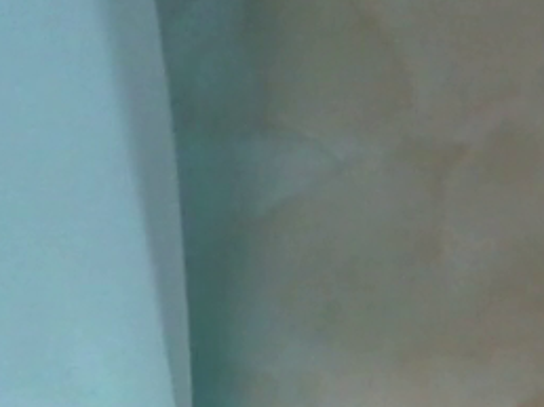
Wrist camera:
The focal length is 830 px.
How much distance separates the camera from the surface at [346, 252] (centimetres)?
10.9 cm
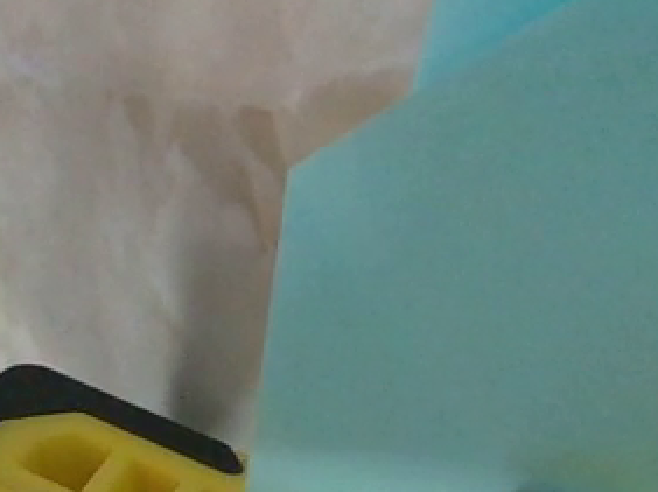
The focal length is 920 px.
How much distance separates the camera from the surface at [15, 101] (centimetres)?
20.5 cm
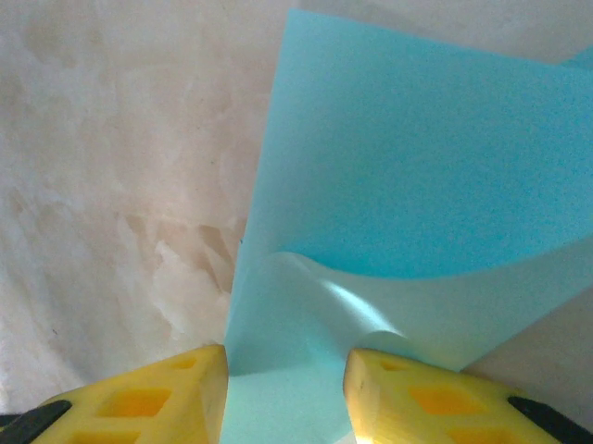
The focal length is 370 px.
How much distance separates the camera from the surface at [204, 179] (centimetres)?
10.4 cm
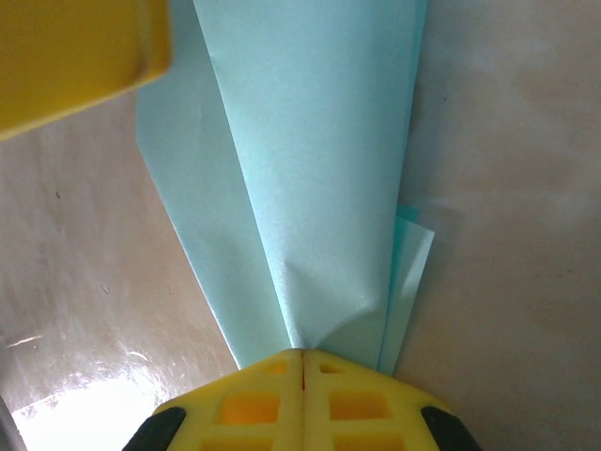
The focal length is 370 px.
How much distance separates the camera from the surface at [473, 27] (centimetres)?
6.5 cm
